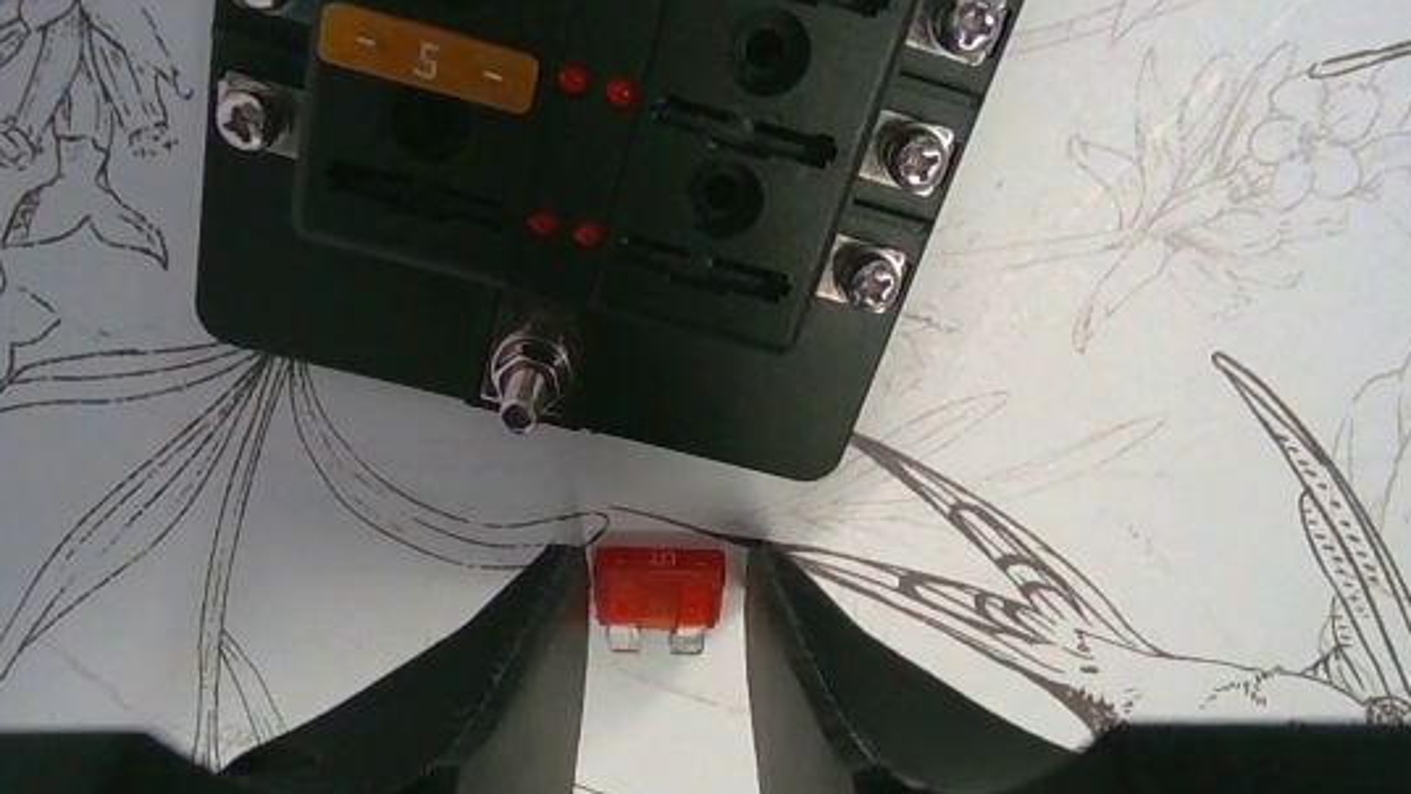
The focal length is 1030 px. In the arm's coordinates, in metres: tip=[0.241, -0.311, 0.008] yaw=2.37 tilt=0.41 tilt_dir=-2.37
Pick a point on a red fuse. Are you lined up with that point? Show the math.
Red fuse: pixel (650, 590)
Spot straight below the gripper: (628, 566)
Offset right in the image ≈ 0.003 m
Offset up in the image ≈ -0.003 m
Image right, in the arm's axes = (cos(yaw), sin(yaw)) = (cos(2.37), sin(2.37)) = (-0.717, 0.697)
Image up, in the arm's axes = (-sin(yaw), cos(yaw)) = (-0.697, -0.717)
Move = offset right × image right + offset up × image up = 0.003 × (-0.717, 0.697) + (-0.003) × (-0.697, -0.717) = (0.000, 0.004) m
Target = tip + move = (0.241, -0.311) + (0.000, 0.004) = (0.241, -0.307) m
Distance to move = √(0.000² + 0.004²) = 0.004 m
Lined up (within 0.02 m)? 0.004 < 0.02, so yes
